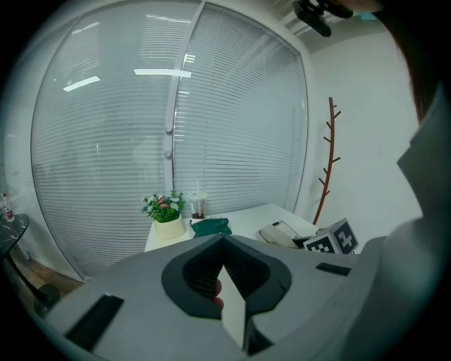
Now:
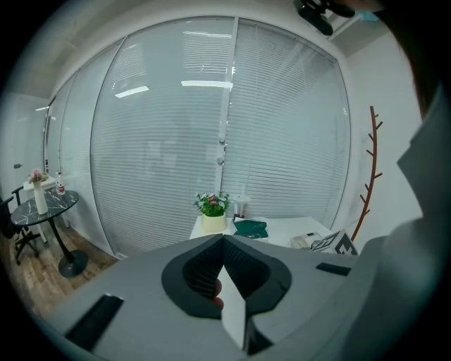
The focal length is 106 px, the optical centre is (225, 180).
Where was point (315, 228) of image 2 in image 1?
[280, 216]
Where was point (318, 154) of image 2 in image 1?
[277, 143]
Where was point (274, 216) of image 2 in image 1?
[234, 208]
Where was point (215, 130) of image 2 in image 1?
[164, 120]
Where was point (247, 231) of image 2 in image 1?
[208, 231]
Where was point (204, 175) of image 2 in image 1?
[154, 174]
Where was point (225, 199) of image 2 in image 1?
[179, 199]
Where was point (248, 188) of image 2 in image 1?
[204, 183]
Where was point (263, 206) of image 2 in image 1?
[225, 200]
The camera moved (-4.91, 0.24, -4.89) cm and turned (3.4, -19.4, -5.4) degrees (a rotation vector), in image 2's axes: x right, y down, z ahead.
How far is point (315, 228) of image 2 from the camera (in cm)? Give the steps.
In image 1: (280, 216)
Lens distortion: too large to triangulate
Estimated depth ≈ 49.8 cm
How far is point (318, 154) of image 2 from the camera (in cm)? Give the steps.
In image 1: (277, 143)
Lens distortion: too large to triangulate
Estimated depth ≈ 58.5 cm
